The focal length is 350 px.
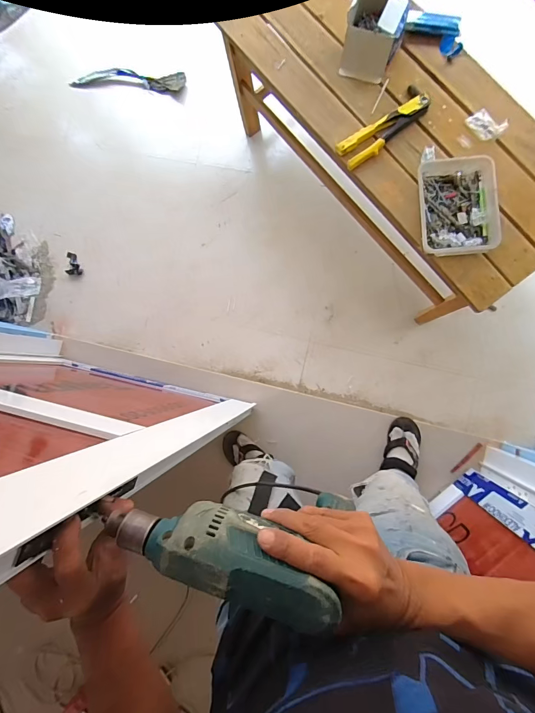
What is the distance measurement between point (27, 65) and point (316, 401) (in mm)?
2035

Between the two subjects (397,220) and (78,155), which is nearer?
(397,220)

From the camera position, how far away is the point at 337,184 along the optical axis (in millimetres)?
1096

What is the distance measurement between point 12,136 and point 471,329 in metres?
2.091

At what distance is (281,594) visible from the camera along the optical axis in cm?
27.7

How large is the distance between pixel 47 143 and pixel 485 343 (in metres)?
1.978

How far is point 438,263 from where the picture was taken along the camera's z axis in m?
0.853

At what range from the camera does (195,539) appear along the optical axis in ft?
0.969

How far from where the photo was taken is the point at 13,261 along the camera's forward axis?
1458 millimetres

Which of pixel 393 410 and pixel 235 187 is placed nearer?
pixel 393 410

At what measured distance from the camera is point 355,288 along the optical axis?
1.303 metres

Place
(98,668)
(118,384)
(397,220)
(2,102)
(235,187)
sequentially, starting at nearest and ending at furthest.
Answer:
(98,668) → (397,220) → (118,384) → (235,187) → (2,102)

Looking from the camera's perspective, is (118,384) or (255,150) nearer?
(118,384)

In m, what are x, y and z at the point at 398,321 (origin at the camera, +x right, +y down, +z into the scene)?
(0.478, -0.127, 1.272)

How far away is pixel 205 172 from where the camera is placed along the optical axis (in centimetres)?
141.4

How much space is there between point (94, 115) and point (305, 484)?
177.4 centimetres

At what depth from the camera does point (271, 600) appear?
0.913 ft

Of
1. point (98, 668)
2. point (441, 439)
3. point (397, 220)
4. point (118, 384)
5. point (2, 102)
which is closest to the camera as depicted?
point (98, 668)

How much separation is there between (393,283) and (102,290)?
3.822ft

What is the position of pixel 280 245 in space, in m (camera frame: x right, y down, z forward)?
(0.049, -0.434, 1.362)

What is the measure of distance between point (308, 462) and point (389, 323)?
596 mm

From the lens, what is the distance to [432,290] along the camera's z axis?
3.408 feet

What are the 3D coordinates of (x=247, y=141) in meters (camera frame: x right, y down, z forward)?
(-0.081, -0.866, 1.399)
